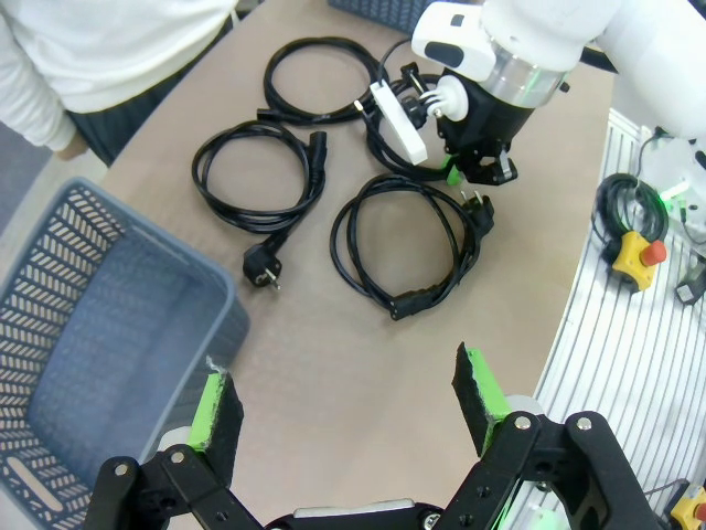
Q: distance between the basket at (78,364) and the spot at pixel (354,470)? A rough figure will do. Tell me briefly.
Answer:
The distance is about 335 mm.
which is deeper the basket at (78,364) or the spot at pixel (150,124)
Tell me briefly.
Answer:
I'd go with the spot at pixel (150,124).
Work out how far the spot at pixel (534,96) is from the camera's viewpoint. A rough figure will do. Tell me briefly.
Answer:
278 mm.
